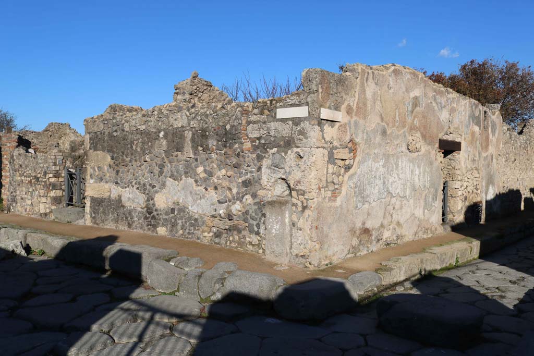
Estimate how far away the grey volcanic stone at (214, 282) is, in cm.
429.3
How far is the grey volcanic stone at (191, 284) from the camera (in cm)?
442.2
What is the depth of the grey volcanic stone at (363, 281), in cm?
433.6
